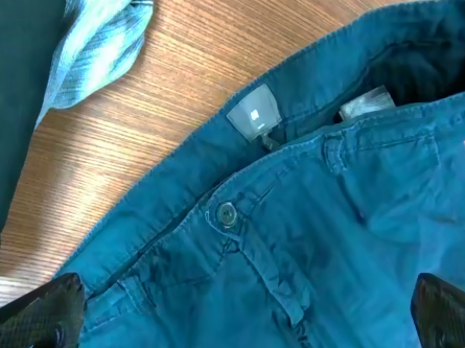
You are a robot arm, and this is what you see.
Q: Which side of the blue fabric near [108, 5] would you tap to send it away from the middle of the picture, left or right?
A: right
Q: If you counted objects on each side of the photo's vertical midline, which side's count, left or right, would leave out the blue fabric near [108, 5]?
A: right
